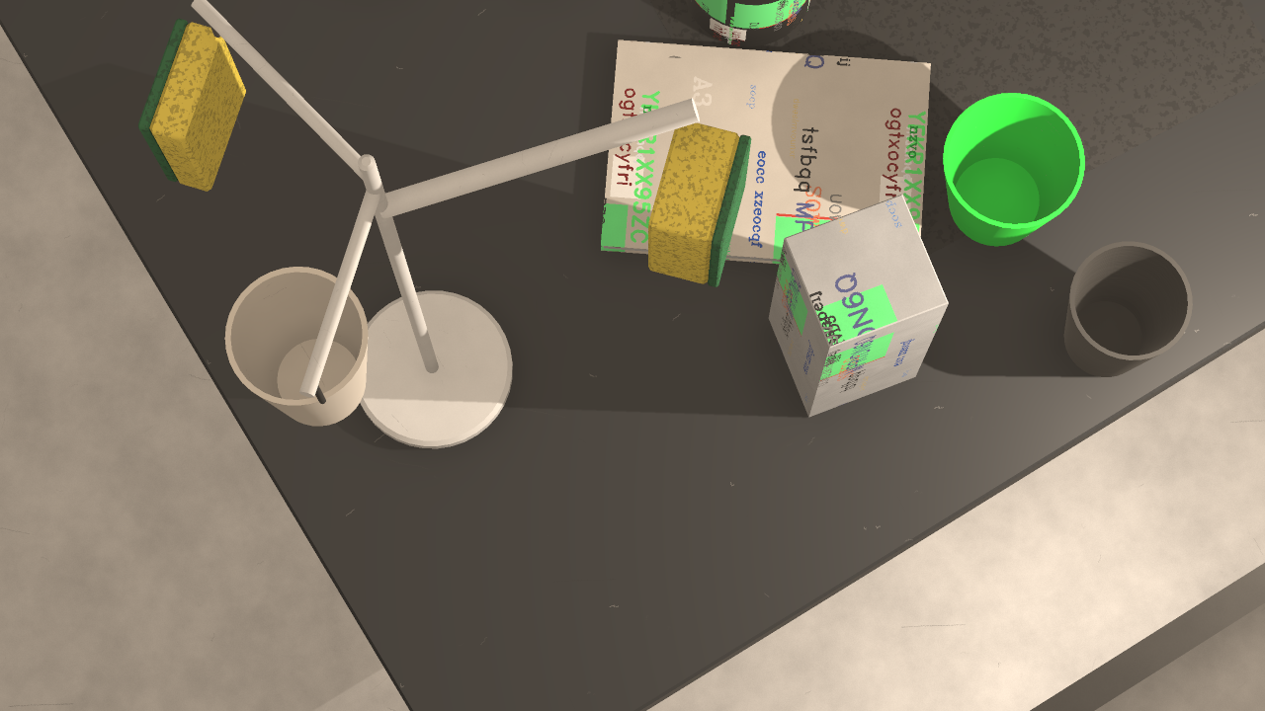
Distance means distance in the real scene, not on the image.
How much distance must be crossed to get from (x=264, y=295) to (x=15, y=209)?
1112 millimetres

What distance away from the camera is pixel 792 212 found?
1854mm

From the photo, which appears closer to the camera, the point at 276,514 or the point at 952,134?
the point at 952,134

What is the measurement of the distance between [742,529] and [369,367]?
0.872 feet

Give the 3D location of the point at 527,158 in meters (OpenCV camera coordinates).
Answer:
(-0.054, -0.102, 1.442)

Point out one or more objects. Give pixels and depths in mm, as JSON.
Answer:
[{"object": "book", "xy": [796, 126], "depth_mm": 1867}, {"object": "box", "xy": [855, 304], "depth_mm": 1646}]

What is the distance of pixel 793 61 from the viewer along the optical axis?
1878 mm

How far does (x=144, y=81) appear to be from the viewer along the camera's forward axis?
1.888 m

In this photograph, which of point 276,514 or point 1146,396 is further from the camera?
point 276,514

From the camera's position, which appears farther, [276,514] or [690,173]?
[276,514]

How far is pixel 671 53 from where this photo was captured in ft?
6.164

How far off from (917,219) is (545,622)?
1.188ft

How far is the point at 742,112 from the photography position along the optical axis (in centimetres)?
187.0

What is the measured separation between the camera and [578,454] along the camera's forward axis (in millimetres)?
1831

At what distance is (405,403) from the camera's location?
71.82 inches

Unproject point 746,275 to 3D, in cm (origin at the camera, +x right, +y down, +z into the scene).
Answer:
(7.6, -5.3, 185.8)

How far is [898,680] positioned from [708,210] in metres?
1.067

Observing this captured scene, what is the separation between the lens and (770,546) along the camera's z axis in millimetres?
1817
